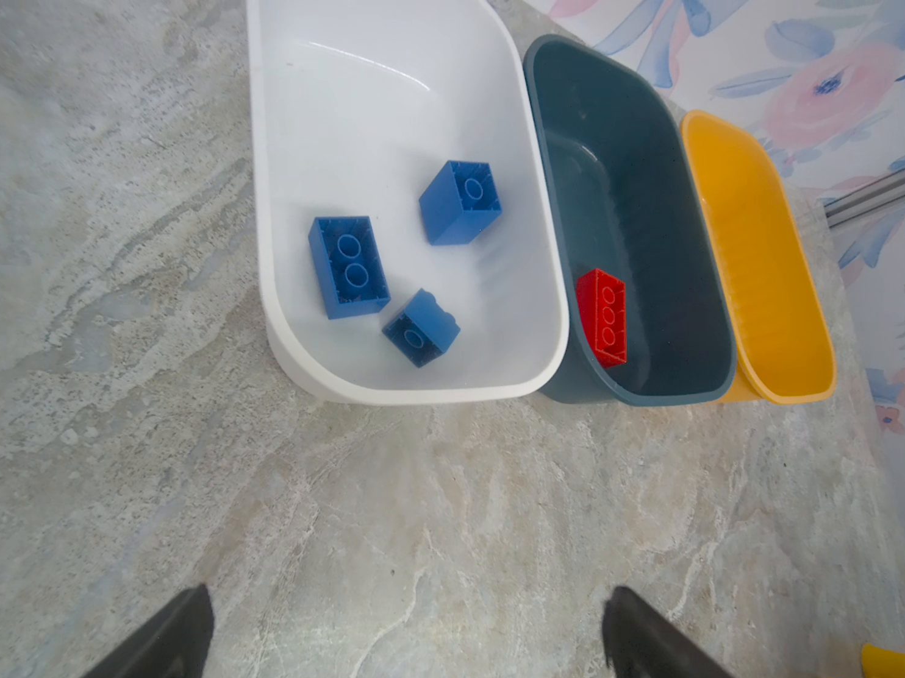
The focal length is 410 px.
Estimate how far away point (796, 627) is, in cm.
37.0
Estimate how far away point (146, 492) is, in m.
0.18
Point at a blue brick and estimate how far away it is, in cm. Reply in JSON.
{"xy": [422, 331], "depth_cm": 23.1}
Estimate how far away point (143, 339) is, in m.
0.19
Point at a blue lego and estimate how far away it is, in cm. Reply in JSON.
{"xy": [458, 201], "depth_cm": 24.0}
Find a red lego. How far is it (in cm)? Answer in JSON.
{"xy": [600, 298], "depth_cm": 31.2}
